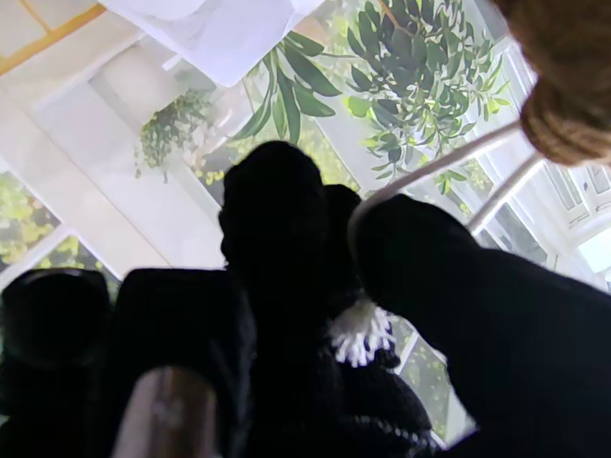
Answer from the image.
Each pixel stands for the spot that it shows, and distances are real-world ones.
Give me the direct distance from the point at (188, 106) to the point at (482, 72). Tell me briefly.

They're about 52 cm apart.

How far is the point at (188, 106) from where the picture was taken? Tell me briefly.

About 44 cm from the camera.

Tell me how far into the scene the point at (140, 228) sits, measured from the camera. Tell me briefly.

Looks like 42 cm.

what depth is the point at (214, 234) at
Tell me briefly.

46 cm, roughly.

